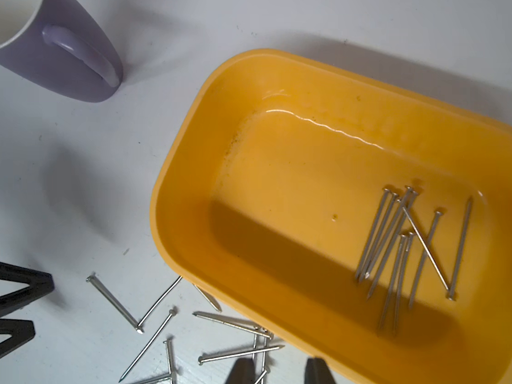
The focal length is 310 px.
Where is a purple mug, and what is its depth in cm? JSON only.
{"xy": [6, 20], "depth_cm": 26.2}
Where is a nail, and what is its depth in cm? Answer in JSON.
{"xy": [91, 279], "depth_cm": 28.9}
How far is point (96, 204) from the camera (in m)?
0.30
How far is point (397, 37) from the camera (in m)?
0.28
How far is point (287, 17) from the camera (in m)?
0.30
